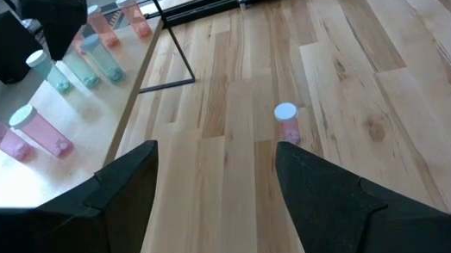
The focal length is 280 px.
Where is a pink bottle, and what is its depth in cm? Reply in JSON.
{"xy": [27, 120], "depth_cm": 27.6}
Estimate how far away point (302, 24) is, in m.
0.546
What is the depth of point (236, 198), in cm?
36.0
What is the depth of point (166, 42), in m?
0.697
